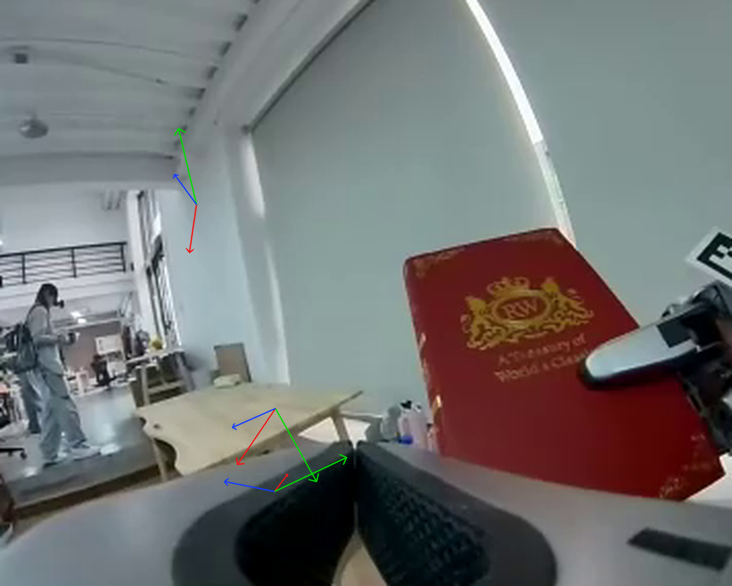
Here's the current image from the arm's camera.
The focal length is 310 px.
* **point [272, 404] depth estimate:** 140 centimetres
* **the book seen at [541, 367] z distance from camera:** 21 centimetres
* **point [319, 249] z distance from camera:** 174 centimetres
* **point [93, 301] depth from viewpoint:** 376 centimetres
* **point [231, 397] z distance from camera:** 167 centimetres
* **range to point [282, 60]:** 155 centimetres
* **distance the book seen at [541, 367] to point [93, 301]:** 553 centimetres
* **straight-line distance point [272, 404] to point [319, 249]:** 87 centimetres
